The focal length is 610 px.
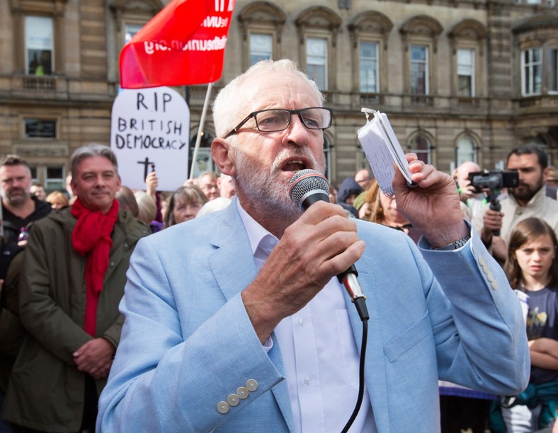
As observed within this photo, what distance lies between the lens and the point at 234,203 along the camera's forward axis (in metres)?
1.97

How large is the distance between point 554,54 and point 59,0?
1975cm

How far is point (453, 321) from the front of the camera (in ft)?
5.97

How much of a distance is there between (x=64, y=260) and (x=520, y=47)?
26.5 meters

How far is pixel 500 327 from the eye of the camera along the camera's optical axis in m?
1.62

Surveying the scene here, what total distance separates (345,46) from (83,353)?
22.2 metres

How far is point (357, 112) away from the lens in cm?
2408

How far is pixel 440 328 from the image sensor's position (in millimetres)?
1840

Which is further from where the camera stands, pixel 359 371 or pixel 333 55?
pixel 333 55

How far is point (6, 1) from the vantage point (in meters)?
19.6

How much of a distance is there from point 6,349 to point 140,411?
8.43 feet

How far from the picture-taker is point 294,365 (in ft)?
5.48

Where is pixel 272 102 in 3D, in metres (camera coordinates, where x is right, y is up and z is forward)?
(-0.02, 0.34, 1.86)

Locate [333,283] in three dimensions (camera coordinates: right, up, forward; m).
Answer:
(0.16, -0.20, 1.80)

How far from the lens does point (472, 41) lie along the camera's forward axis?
25.8 m

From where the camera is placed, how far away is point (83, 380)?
11.2 feet

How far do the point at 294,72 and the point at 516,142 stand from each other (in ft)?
86.8

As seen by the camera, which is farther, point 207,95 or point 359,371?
point 207,95

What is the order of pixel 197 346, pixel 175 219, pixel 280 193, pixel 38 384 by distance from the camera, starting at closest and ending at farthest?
pixel 197 346 → pixel 280 193 → pixel 38 384 → pixel 175 219

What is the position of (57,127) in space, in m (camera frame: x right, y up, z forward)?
(-7.37, 2.96, 20.48)

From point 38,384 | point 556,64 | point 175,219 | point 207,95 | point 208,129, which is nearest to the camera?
point 38,384

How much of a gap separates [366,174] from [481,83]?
59.1 feet

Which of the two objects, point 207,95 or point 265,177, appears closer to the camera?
point 265,177
